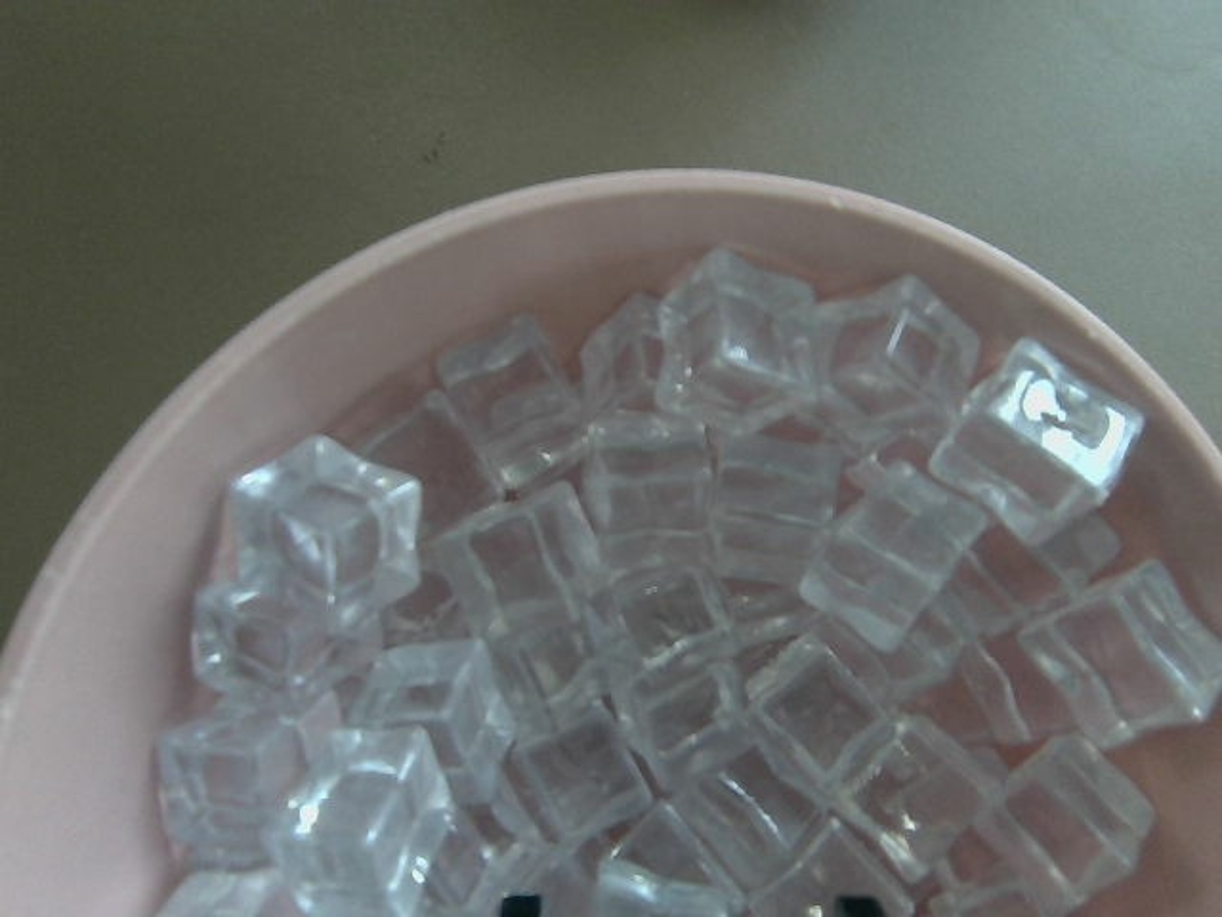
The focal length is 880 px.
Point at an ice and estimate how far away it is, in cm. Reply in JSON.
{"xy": [1037, 447], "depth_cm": 14.6}
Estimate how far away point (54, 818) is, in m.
0.13
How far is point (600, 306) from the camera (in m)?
0.16
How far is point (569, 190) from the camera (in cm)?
13.4
